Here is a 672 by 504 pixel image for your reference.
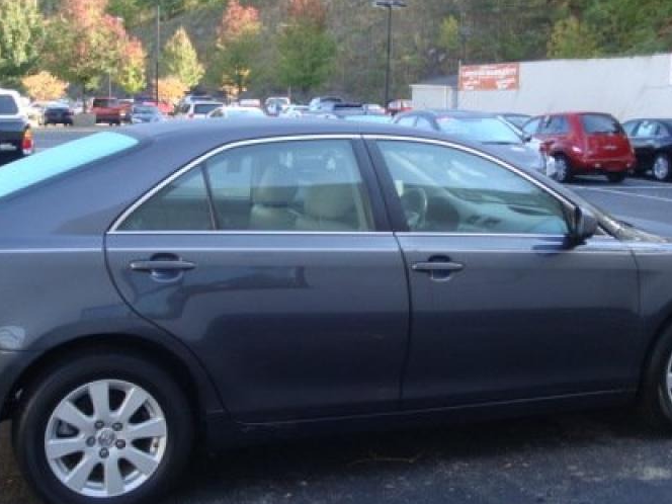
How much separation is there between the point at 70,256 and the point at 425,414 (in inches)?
66.1

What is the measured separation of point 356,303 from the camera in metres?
4.23

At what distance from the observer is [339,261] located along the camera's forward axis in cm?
422

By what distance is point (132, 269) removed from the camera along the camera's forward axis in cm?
393

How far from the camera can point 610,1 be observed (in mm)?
55098

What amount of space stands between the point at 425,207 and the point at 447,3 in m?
76.3

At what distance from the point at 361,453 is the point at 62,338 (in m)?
1.67

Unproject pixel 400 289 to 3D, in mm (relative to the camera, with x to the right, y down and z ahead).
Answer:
(271, 161, 4303)

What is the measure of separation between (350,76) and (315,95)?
5073 mm

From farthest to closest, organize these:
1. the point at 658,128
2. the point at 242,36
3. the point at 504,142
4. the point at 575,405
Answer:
the point at 242,36
the point at 658,128
the point at 504,142
the point at 575,405

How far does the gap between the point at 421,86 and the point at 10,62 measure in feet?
85.2

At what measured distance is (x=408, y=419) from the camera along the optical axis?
4.42 metres

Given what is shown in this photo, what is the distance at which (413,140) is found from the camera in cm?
459

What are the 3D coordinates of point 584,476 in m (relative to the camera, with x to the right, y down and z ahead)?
(1.11, 1.01, 4.60)

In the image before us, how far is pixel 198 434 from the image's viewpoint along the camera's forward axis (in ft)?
13.9

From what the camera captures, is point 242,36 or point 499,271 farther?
point 242,36

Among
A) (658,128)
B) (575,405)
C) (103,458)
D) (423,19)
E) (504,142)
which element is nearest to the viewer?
(103,458)

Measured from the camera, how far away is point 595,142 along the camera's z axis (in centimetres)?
2251

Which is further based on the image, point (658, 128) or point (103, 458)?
point (658, 128)

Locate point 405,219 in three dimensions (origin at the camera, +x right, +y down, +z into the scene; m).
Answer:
(0.30, -0.14, 4.44)

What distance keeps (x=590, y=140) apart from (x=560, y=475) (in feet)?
61.6

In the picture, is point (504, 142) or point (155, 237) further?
point (504, 142)

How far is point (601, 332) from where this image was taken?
4.73 meters
